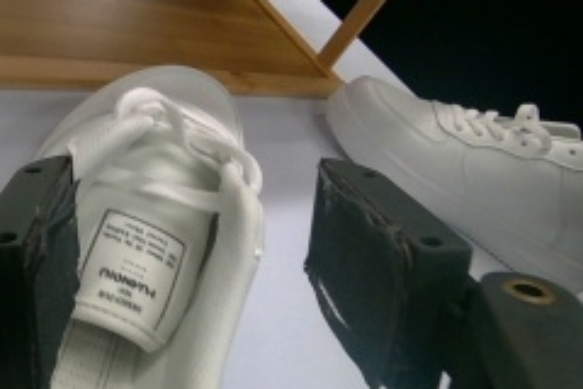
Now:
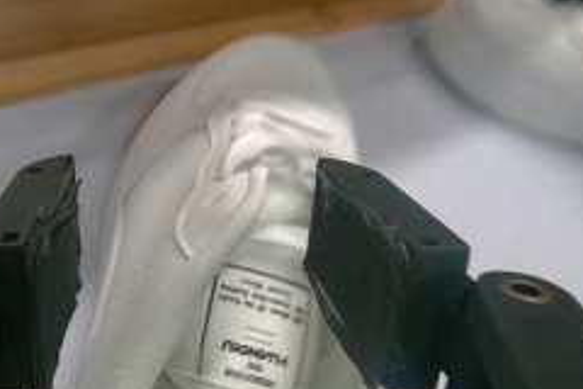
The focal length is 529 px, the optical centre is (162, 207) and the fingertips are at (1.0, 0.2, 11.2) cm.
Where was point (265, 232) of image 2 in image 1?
[151, 187]
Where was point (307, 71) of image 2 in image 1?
[213, 95]
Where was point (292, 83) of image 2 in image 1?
[199, 99]
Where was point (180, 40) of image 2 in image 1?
[112, 68]
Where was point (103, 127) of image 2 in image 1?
[29, 122]
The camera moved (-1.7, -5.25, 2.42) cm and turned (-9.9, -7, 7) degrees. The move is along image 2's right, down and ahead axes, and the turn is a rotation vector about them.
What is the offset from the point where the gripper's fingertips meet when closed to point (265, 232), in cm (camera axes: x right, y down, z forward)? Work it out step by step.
Match in image 1: (151, 187)
Lens distortion: small
Without the rotation = (151, 187) rotated by (9.9, 7, -7) degrees = (208, 91)
Disparity in y = 91 - 232 = -141 px
Pixels from centre = 91 - 207 = -116 px
Depth = (focal length * move down - pixels from centre * move ahead) / disparity = (529 * (-5.25) - (-116) * 2.42) / (-141) = (-2777.25 - (-280.72)) / (-141) = -2496.53 / (-141) = 17.7 cm
Right of the camera = (x - centre x) * depth / focal length = (265 - 162) * 17.7 / 529 = 3.4 cm
Down from the camera = (y - centre y) * depth / focal length = (232 - 207) * 17.7 / 529 = 0.8 cm
Offset = (right, down, depth) - fingertips = (3.4, 0.8, 17.7) - (1.0, 0.2, 11.2) = (2.4, 0.6, 6.5) cm
Between the fingers? no
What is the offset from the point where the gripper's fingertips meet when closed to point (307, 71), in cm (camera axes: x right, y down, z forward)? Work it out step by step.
Match in image 1: (213, 95)
Lens distortion: small
Without the rotation = (213, 95) rotated by (9.9, 7, -7) degrees = (263, -18)
Disparity in y = -18 - 71 = -89 px
Pixels from centre = -18 - 207 = -225 px
Depth = (focal length * move down - pixels from centre * move ahead) / disparity = (529 * (-5.25) - (-225) * 2.42) / (-89) = (-2777.25 - (-544.5)) / (-89) = -2232.75 / (-89) = 25.1 cm
Right of the camera = (x - centre x) * depth / focal length = (307 - 162) * 25.1 / 529 = 6.9 cm
Down from the camera = (y - centre y) * depth / focal length = (71 - 207) * 25.1 / 529 = -6.5 cm
Offset = (right, down, depth) - fingertips = (6.9, -6.5, 25.1) - (1.0, 0.2, 11.2) = (5.9, -6.7, 13.9) cm
Between the fingers? no
